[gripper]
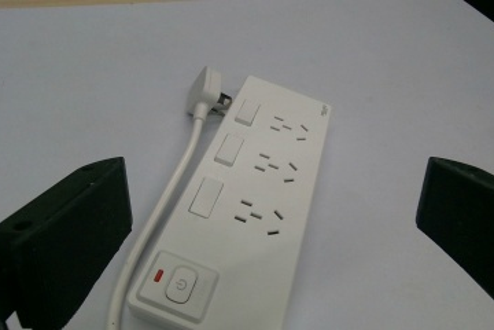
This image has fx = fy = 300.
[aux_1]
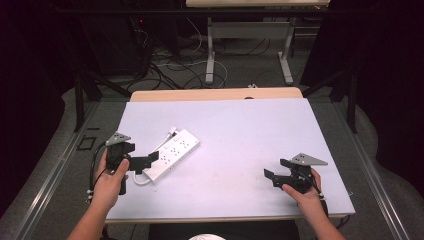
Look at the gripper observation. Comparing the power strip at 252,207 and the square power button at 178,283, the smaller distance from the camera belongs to the square power button.
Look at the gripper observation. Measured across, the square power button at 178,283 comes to 1.2 cm.
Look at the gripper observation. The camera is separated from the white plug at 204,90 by 24.4 cm.
